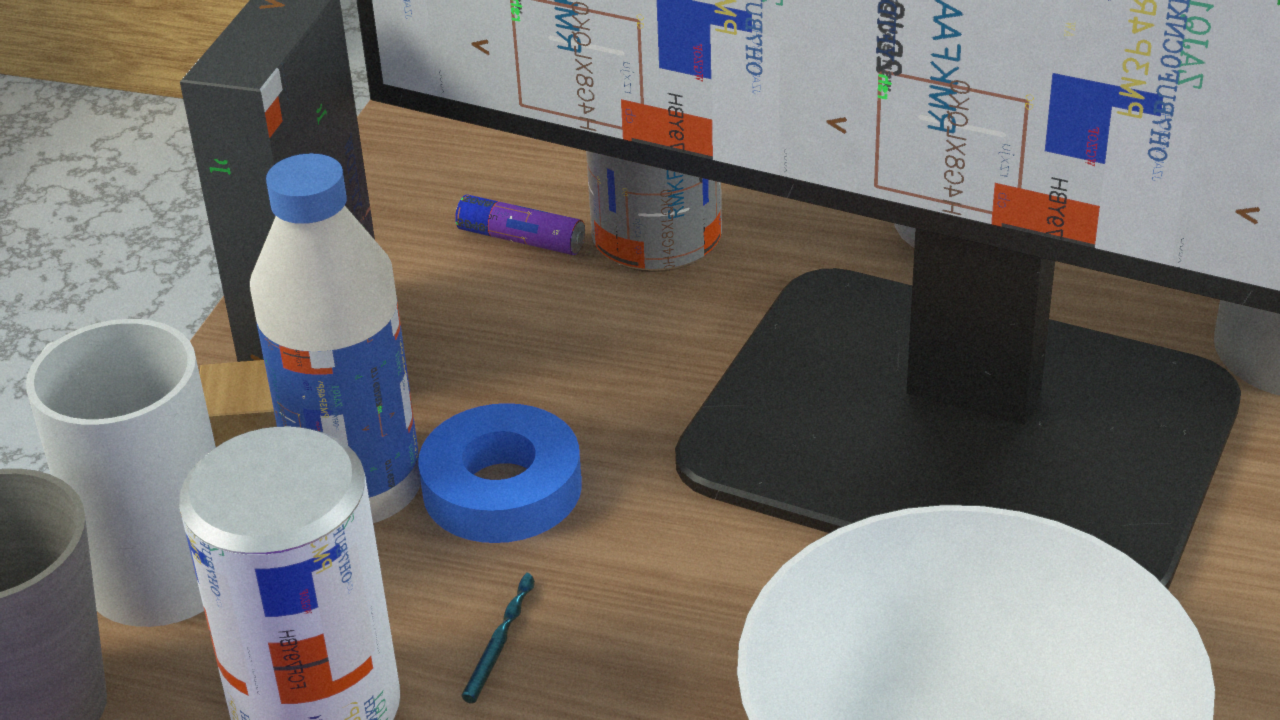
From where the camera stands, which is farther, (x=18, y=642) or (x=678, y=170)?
(x=678, y=170)

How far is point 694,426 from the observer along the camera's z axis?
3.027 ft

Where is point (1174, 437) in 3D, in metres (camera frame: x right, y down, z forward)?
(0.233, 0.034, 0.904)

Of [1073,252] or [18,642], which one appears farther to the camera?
[1073,252]

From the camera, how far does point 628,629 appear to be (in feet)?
2.760

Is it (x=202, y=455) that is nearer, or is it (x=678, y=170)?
(x=202, y=455)

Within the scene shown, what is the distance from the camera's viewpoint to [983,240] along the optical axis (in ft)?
2.800

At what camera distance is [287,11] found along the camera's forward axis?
0.896 m

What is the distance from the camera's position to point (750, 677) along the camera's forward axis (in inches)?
29.62

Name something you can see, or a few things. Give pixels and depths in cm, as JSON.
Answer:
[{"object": "battery", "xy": [520, 224], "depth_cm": 104.1}]

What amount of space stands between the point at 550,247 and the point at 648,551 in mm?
219

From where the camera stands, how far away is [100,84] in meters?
2.816

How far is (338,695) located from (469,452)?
169mm

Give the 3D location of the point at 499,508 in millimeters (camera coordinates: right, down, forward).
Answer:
(-59, 63, 872)

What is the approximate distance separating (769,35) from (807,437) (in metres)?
0.183

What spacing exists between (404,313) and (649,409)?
14.3 cm

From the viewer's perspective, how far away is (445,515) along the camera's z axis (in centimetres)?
88.5

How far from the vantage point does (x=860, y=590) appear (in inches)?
31.89
